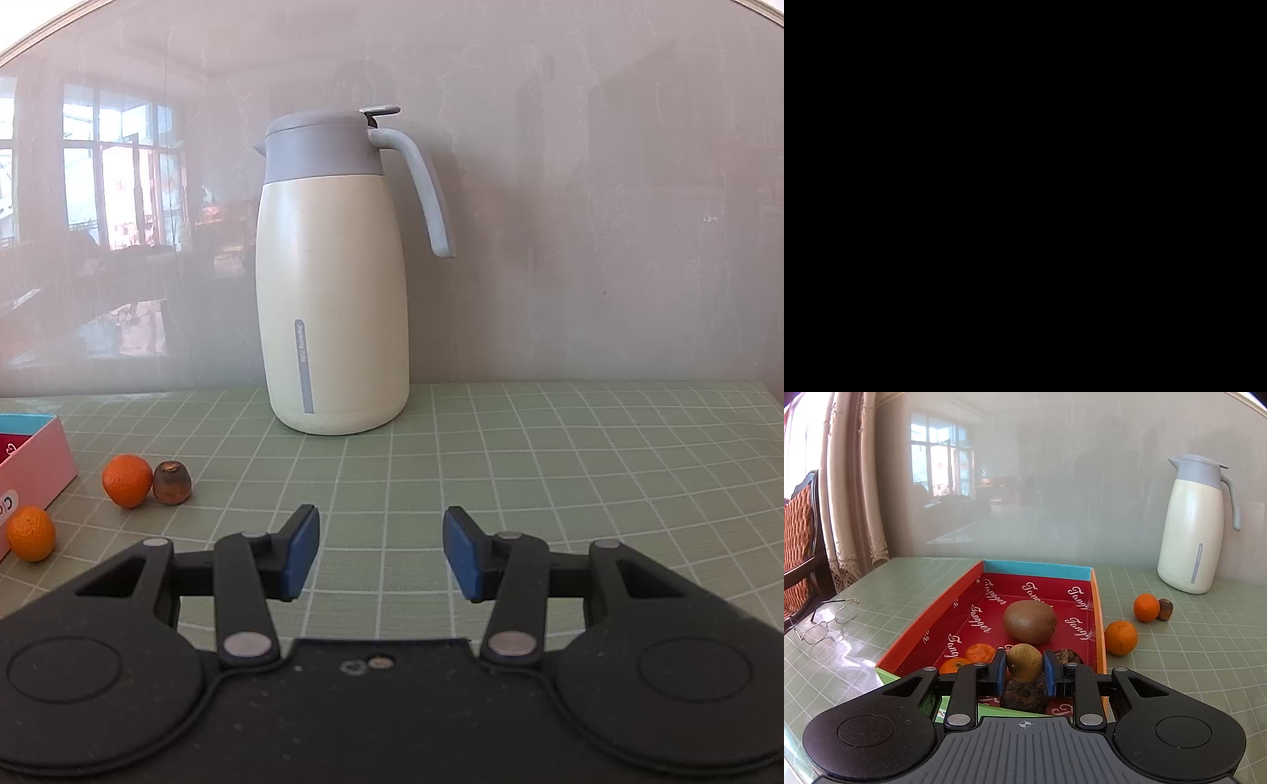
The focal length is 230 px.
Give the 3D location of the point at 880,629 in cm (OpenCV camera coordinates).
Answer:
(-20.5, 4.1, 27.1)

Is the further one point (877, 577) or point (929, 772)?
point (877, 577)

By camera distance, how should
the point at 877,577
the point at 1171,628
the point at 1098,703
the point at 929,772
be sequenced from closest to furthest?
the point at 929,772, the point at 1098,703, the point at 1171,628, the point at 877,577

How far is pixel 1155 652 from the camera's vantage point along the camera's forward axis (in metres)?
0.227

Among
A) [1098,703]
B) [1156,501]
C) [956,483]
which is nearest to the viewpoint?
[1098,703]

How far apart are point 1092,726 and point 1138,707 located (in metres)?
0.019

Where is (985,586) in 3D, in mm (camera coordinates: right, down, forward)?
(-62, -22, 346)

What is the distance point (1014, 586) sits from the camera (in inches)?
13.35

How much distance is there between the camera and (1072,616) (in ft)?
0.977

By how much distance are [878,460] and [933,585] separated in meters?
0.498

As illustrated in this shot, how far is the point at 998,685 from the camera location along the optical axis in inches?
3.78

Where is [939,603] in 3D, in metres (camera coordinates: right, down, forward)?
(-0.092, 0.003, 0.229)

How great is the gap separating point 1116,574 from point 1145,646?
210mm

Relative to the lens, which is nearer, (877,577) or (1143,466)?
(1143,466)

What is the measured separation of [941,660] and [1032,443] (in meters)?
0.456

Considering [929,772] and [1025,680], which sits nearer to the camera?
[929,772]

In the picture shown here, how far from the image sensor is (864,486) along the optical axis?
445 mm

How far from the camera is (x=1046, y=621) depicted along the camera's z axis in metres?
0.234

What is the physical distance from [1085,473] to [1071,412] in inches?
5.91

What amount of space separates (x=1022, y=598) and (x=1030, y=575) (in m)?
0.039

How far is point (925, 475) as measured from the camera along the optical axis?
487 millimetres

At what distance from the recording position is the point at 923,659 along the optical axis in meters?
0.201

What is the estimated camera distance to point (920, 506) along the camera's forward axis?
53.1 centimetres
